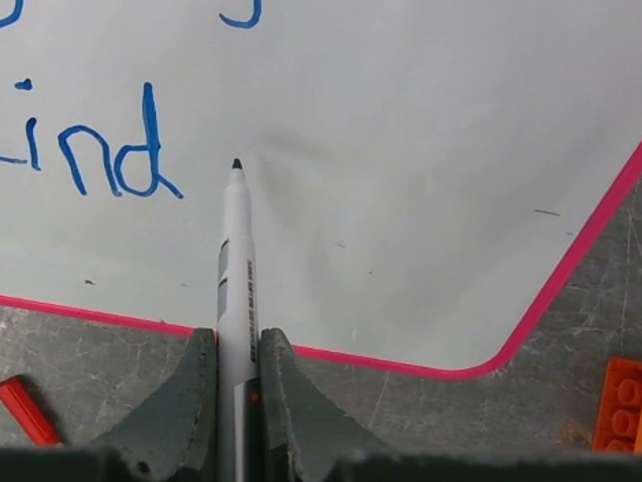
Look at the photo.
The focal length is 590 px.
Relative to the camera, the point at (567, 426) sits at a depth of 12.9 inches.
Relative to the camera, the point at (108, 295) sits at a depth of 10.0 inches.
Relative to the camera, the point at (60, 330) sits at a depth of 11.2 inches.
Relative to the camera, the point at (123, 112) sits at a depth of 7.6 inches.
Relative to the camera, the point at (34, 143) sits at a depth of 8.0 inches.
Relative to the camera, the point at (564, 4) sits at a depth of 6.8 inches.
